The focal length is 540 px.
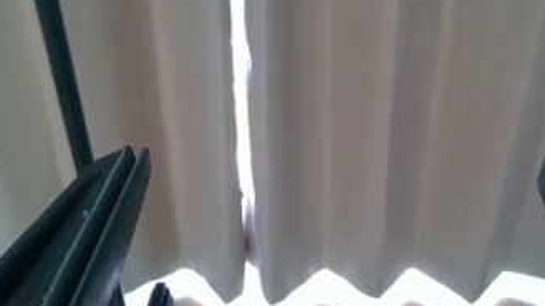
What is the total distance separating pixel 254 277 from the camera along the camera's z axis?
38.56 inches

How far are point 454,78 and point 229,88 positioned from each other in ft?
1.042

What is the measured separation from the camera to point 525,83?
0.717 m

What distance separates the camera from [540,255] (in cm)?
93.0

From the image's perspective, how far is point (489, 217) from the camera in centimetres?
84.4

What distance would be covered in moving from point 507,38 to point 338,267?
0.476 meters

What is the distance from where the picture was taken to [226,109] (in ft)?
2.562

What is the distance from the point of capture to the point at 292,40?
73.4 centimetres

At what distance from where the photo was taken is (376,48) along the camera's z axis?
28.35 inches

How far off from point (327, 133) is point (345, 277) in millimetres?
299

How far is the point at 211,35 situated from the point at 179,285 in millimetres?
498

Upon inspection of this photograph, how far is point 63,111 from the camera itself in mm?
583

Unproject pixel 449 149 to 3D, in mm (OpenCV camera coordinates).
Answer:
(269, -6, 821)

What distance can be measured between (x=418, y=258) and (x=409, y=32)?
433 mm

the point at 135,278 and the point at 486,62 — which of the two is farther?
the point at 135,278

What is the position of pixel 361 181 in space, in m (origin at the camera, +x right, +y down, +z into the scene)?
(0.137, 0.043, 0.841)

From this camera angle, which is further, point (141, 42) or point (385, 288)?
point (385, 288)

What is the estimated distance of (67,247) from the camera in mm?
155

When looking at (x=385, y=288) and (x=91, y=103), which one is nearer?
(x=91, y=103)

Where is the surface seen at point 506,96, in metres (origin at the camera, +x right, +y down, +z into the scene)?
(0.321, -0.079, 0.740)

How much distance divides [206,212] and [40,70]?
0.324 m
